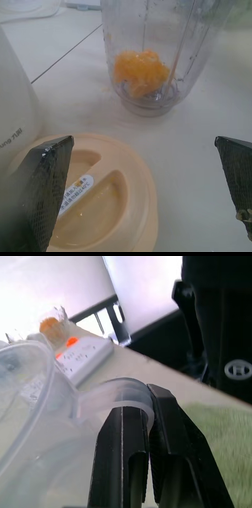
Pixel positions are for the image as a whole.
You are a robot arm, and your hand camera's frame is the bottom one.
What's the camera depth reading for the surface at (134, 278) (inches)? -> It's roughly 34.0 inches from the lens.
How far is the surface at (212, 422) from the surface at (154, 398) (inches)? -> ~5.0 inches
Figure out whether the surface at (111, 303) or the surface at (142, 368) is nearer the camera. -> Should be the surface at (142, 368).
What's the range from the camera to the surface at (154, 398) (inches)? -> It's roughly 3.2 inches from the lens.
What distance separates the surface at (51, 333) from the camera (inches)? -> Close to 20.5 inches.
